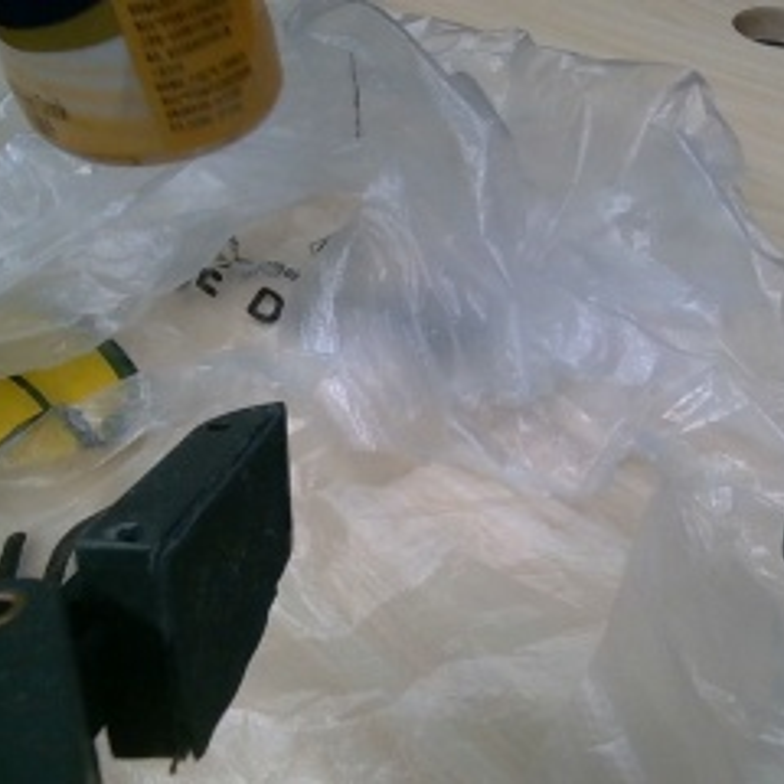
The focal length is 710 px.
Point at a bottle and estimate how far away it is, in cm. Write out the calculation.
Location: (145, 76)
Edges: (8, 81), (279, 81)
Apparent size = 279 - 8 = 271 px
Physical size ≈ 5.0 cm
Distance = focal length × physical size / apparent size = 710 × 5.0 / 271 = 13.1 cm
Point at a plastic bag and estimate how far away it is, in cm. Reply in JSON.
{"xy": [540, 341], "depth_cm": 20.5}
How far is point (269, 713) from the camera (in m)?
0.157
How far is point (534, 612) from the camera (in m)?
0.172
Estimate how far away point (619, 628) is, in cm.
16.8
